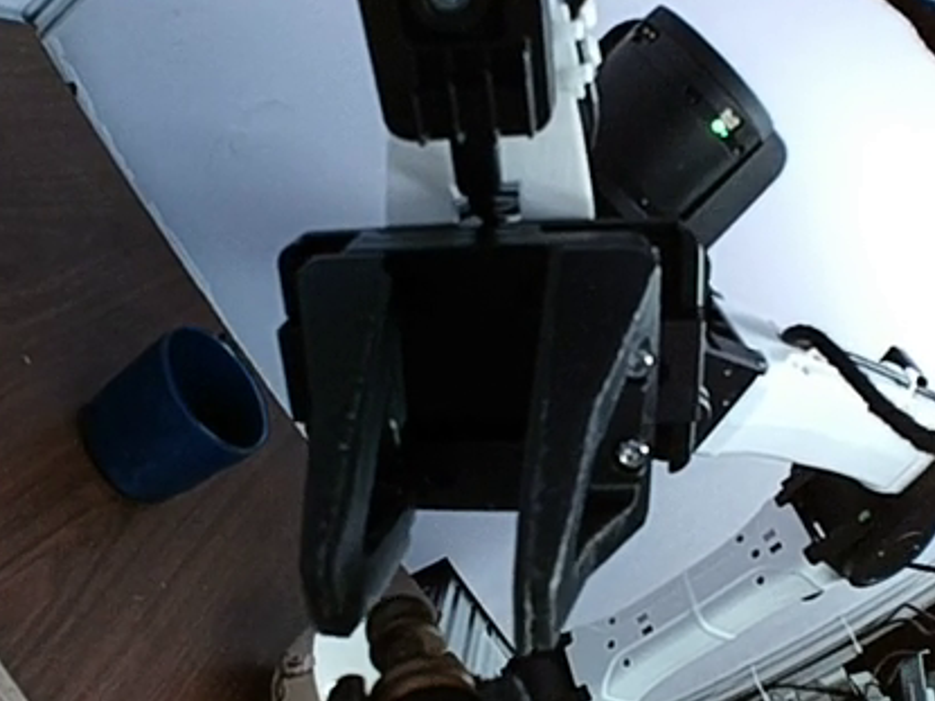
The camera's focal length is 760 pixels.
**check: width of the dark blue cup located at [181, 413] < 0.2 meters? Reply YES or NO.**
YES.

